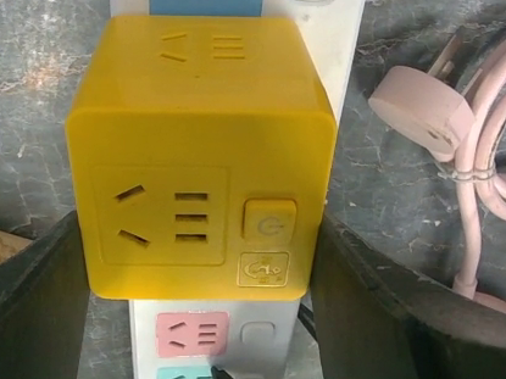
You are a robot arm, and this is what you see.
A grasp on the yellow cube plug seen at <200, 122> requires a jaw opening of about 0.058 m.
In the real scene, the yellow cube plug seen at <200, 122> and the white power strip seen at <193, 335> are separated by 0.146 m, point to point.
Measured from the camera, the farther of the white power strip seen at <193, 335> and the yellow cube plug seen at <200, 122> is the white power strip.
